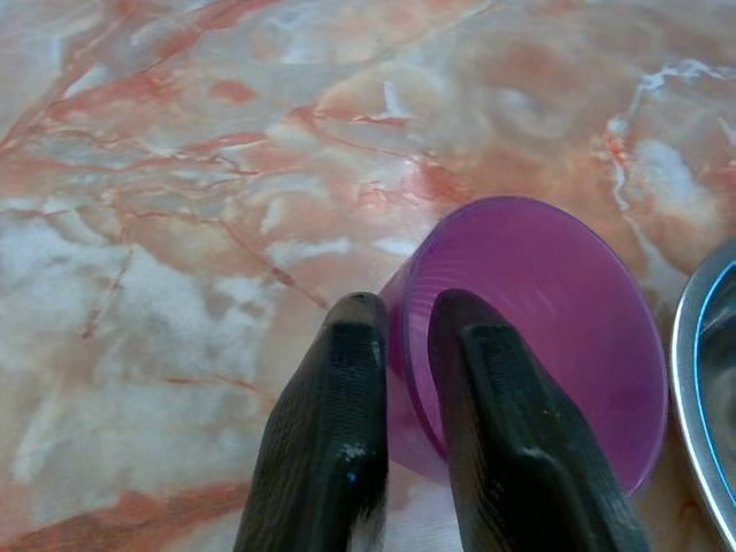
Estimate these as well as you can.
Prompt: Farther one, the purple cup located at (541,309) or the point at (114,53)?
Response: That would be the point at (114,53).

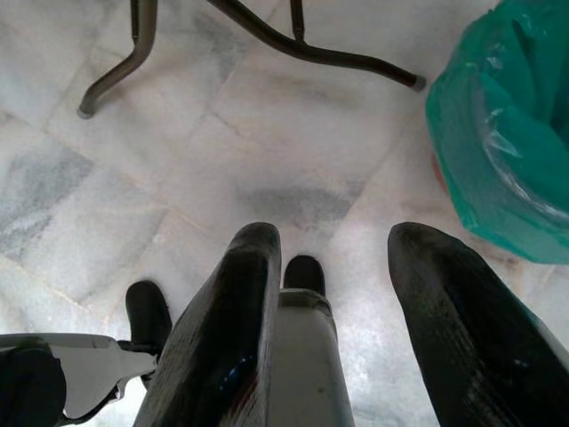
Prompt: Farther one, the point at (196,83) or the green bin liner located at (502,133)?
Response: That would be the point at (196,83).

